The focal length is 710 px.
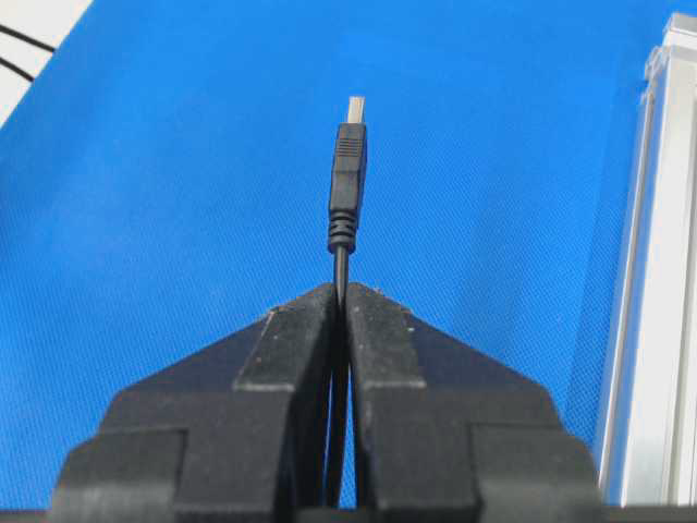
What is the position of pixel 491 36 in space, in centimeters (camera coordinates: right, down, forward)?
(6.1, -9.8, 29.4)

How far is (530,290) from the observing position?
23.9 cm

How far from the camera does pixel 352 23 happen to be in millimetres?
299

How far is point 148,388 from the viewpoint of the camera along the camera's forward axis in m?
0.092

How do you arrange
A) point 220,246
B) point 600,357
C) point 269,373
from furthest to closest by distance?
point 220,246
point 600,357
point 269,373

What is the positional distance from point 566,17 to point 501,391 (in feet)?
0.834

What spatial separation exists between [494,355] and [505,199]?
6.1 cm

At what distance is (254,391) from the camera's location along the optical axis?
0.301 ft

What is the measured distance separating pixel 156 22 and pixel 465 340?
0.187 meters

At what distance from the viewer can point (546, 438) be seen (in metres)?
0.079

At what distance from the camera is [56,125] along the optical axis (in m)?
0.270

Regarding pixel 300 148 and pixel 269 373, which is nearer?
pixel 269 373

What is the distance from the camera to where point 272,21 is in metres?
0.299

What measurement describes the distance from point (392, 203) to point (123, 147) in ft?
0.339

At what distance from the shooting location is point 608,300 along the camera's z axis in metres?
0.233

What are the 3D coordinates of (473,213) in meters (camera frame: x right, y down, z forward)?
(0.046, -0.021, 0.254)

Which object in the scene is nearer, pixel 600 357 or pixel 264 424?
pixel 264 424

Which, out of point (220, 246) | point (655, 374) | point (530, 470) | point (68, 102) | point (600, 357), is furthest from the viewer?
point (68, 102)

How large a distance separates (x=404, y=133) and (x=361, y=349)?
6.92 inches

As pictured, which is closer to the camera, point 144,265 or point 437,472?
point 437,472

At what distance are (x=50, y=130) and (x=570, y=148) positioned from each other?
196 mm

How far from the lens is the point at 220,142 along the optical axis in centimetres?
26.8

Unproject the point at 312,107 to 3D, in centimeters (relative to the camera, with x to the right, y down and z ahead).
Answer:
(-1.3, -6.4, 27.7)
